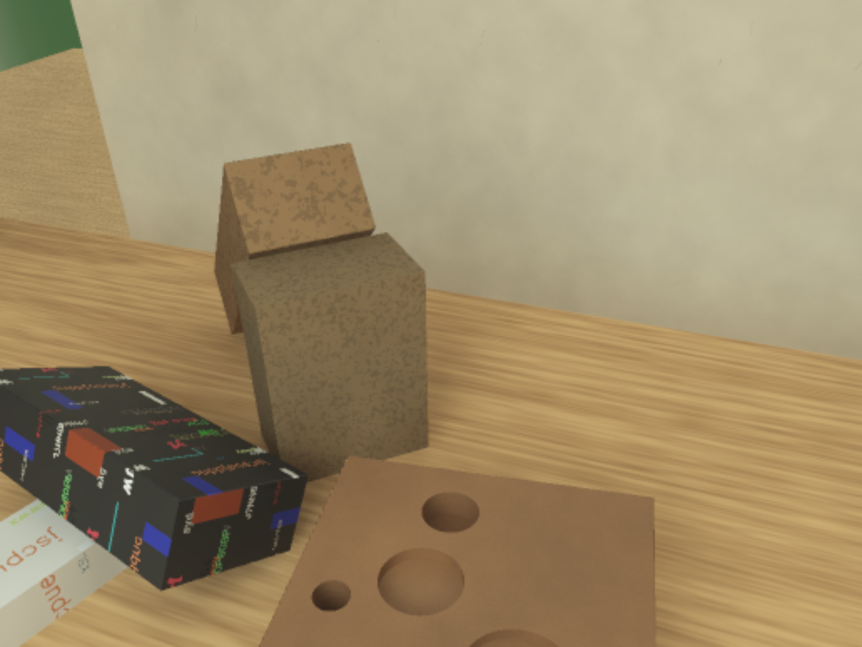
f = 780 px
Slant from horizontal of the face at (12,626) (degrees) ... 90
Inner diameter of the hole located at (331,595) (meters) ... 0.013
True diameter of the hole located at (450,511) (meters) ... 0.022
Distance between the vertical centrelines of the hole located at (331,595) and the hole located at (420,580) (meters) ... 0.031
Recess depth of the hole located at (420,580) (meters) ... 0.005
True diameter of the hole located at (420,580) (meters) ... 0.030
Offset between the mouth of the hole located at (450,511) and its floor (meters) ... 0.012
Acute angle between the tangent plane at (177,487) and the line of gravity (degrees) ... 64
